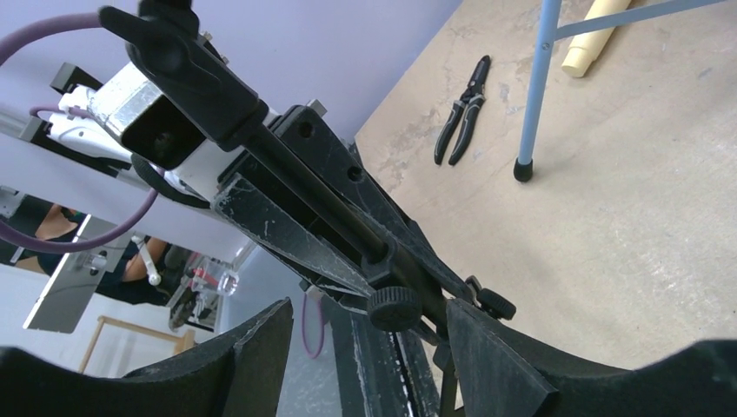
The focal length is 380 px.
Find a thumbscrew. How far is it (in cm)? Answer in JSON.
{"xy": [393, 306], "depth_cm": 14.4}
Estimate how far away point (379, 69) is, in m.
0.76
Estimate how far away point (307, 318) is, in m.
0.65
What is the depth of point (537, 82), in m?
0.32
